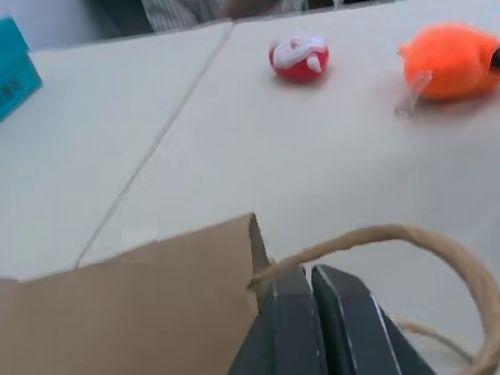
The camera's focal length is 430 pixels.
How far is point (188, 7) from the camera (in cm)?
93.0
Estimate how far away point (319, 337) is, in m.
0.067
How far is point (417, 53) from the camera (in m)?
0.354
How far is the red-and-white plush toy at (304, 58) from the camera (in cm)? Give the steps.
Real span ≈ 6.1 cm
Endpoints: (270, 58), (328, 58)
Span in pixels = 328 - 270 = 58 px
Depth = focal length × real span / span in pixels = 430 × 6.1 / 58 = 45.2 cm
